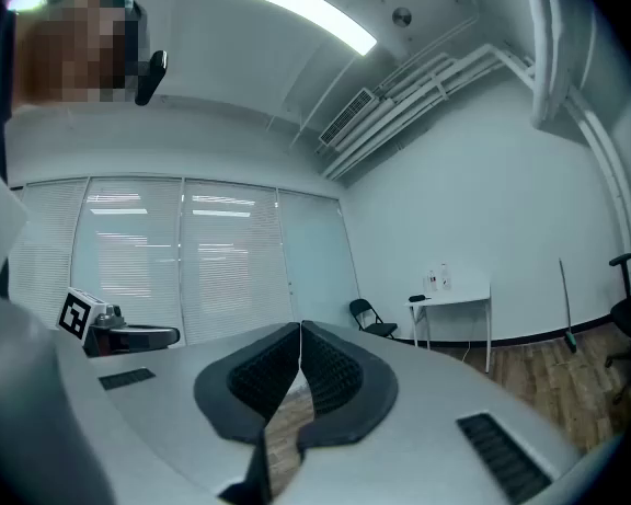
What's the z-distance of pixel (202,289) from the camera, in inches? 51.7 in
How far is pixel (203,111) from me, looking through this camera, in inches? 62.1 in
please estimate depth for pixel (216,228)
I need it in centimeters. 150.7 cm
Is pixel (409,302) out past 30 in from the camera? yes
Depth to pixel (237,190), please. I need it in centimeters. 172.5 cm
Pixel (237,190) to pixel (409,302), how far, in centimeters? 226.9 cm
